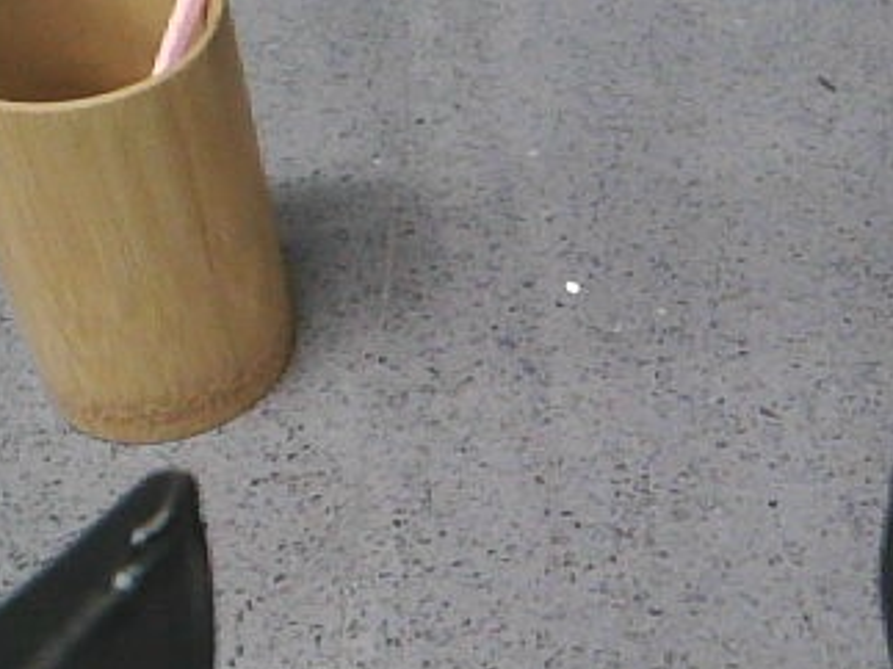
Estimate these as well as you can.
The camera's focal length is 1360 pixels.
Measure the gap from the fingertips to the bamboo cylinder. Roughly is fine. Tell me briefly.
Measured at the fingertips, my distance to the bamboo cylinder is 25 cm.
